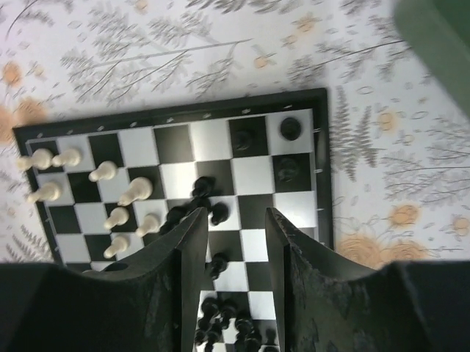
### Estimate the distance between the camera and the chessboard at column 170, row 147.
0.241m

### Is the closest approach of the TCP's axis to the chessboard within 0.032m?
no

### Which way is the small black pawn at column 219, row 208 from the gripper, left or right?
left

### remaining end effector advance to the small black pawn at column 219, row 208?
0.056m

